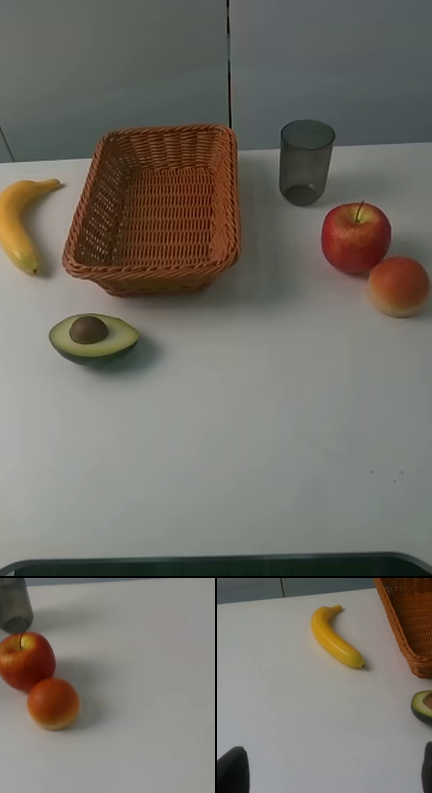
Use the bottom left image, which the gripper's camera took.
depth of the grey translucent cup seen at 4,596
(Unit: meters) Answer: About 0.512 meters.
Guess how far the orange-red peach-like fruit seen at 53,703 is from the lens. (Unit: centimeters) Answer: About 40.7 centimeters.
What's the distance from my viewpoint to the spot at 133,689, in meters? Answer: About 0.473 meters.
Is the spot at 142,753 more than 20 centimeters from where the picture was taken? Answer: Yes.
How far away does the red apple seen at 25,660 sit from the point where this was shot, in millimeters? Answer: About 430 millimeters.
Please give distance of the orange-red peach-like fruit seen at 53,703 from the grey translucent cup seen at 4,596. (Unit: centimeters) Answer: About 20.6 centimeters.
